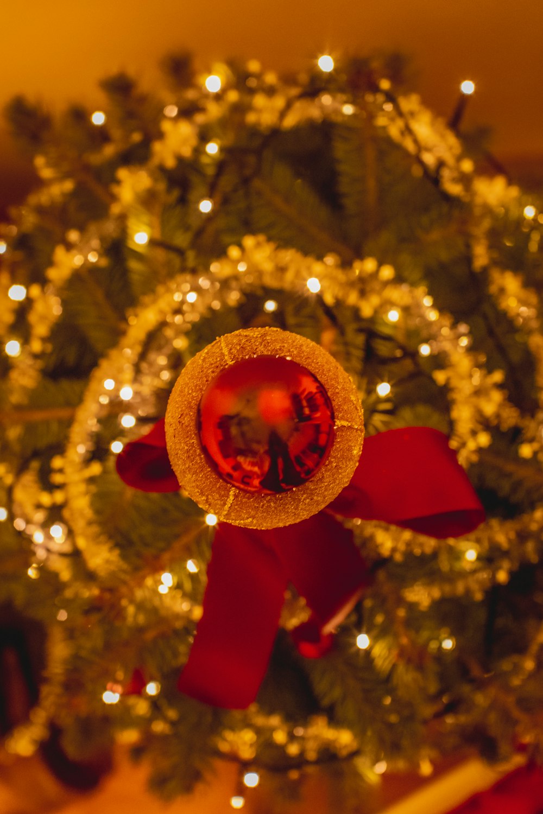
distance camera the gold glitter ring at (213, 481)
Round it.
~35 centimeters

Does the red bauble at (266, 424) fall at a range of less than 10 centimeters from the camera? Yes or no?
no

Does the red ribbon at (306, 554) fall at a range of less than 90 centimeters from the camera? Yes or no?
yes

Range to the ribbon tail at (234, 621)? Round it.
~41 centimeters

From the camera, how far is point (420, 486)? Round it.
~40 centimeters

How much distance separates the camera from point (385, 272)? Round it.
~46 centimeters

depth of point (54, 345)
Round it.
~53 centimeters

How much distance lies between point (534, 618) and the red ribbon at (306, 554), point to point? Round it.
~19 centimeters

